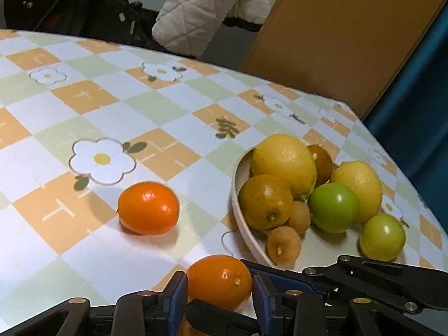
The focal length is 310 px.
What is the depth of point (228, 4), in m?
0.68
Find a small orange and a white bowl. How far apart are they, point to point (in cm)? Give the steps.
Small orange: pixel (147, 209), depth: about 19.4 cm
White bowl: pixel (322, 248), depth: about 26.7 cm
Gap across the image: about 14.1 cm
Depth gap = 26.7 - 19.4 = 7.3 cm
Straight-line distance = sqrt(gap across the image^2 + depth gap^2) = sqrt(14.1^2 + 7.3^2) = 15.9 cm
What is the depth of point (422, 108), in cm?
56.2
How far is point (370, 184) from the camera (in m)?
0.28
